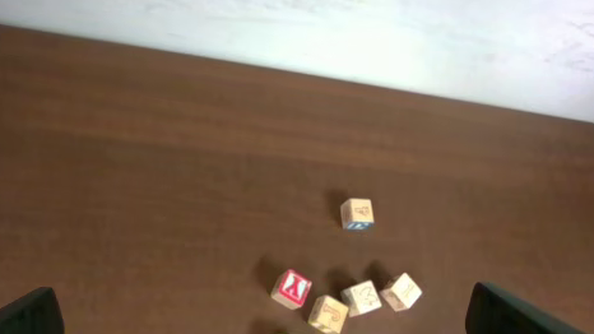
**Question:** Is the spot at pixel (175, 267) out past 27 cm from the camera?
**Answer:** yes

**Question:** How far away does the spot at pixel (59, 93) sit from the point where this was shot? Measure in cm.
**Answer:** About 49.2 cm from the camera.

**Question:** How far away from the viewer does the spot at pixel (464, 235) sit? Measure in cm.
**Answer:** 59.8 cm from the camera.

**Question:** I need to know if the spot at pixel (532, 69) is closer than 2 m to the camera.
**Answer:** yes

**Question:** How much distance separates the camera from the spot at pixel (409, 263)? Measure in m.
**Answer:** 0.549 m.

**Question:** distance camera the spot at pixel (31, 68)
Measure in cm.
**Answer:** The camera is 49.4 cm from the spot at pixel (31, 68).

